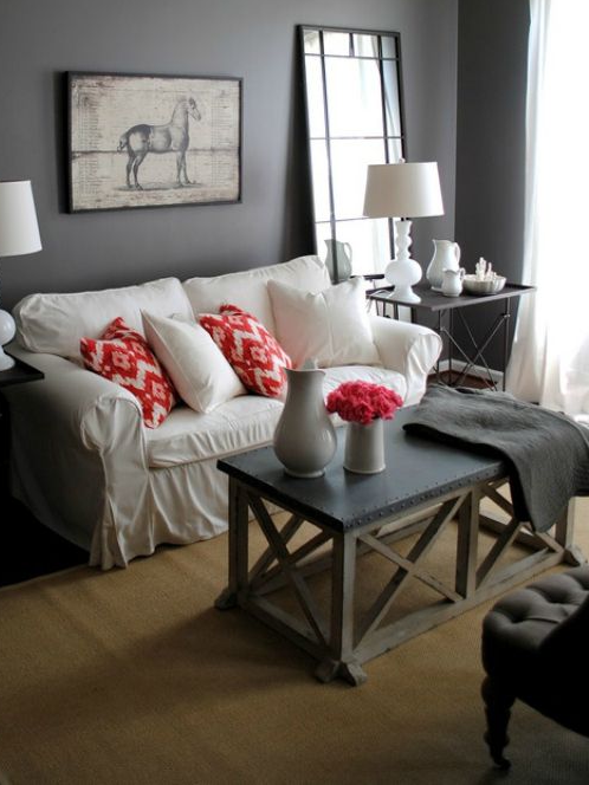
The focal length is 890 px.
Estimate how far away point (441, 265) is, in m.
4.730
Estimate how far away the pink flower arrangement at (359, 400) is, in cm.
267.8
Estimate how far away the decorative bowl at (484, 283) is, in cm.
467.2
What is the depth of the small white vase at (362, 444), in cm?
273.0
